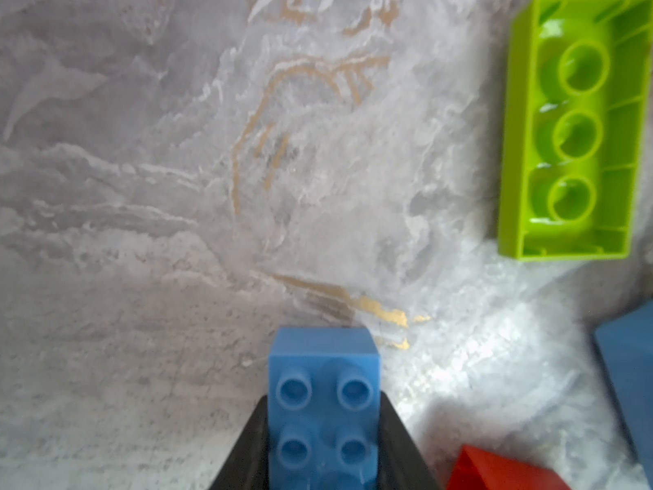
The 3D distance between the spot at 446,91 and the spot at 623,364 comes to 0.096 metres.
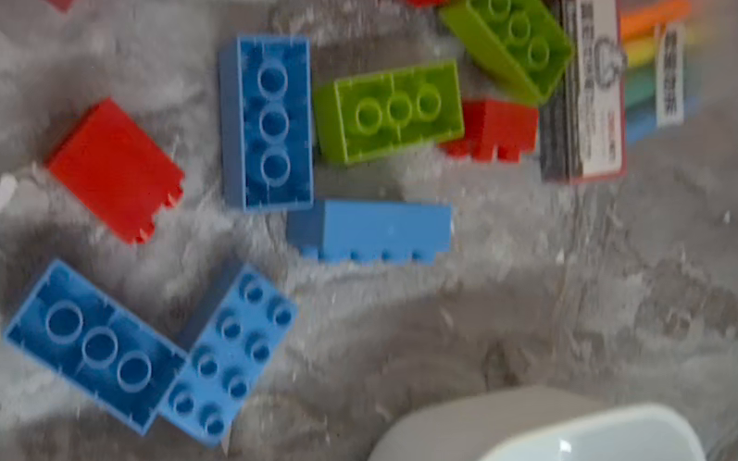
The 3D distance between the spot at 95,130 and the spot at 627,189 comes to 0.312 metres.
